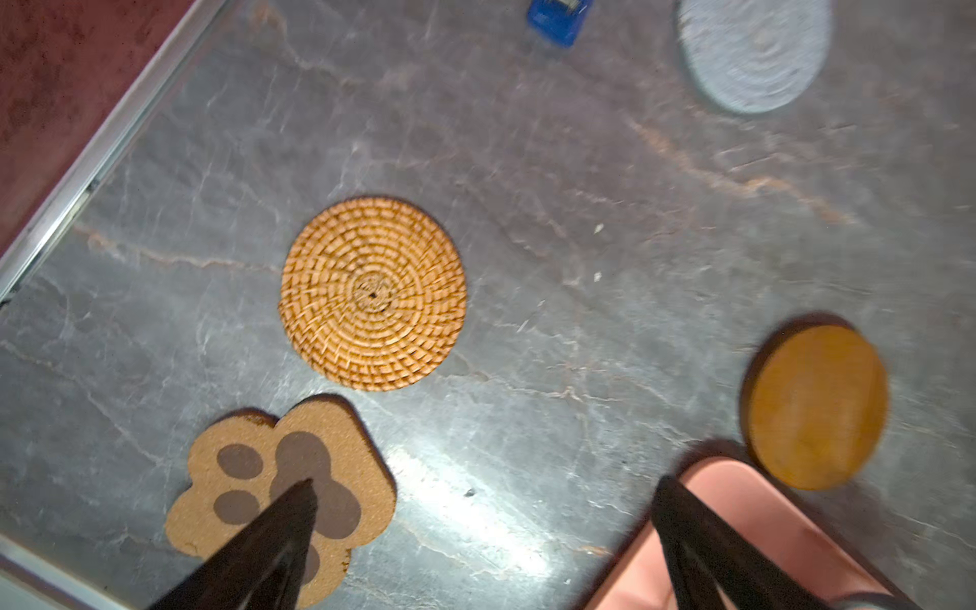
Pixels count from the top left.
Q1. Width of the round wicker coaster at (371, 308) please. I need it in cm. A rough figure will do.
A1. 11 cm

Q2. Give me the depth of the round wicker coaster at (371, 308). I need it in cm. A rough figure will do.
A2. 21 cm

Q3. Range to the tan paw coaster at (252, 456) in cm? A rough figure will do.
A3. 20 cm

